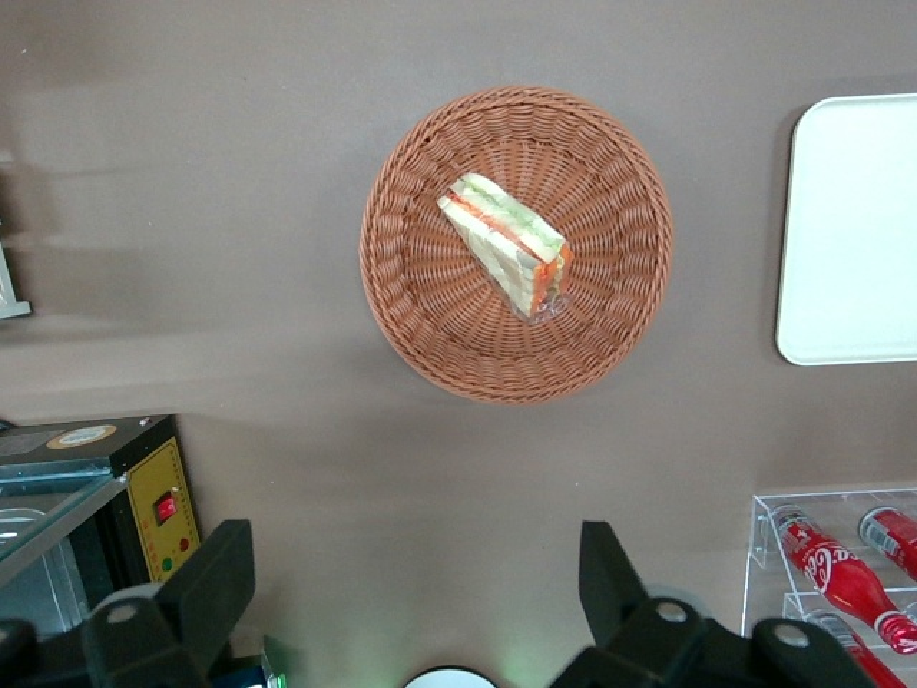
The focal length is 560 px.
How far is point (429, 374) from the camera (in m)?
0.545
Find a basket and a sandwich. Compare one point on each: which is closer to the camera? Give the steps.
Basket: pixel (416, 330), depth ≈ 56.2 cm
Sandwich: pixel (505, 248), depth ≈ 46.2 cm
Comparison: 46.2 < 56.2
Answer: sandwich
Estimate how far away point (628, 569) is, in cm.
12.1
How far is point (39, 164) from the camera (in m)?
0.558
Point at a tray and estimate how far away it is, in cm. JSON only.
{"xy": [860, 231], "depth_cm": 56.2}
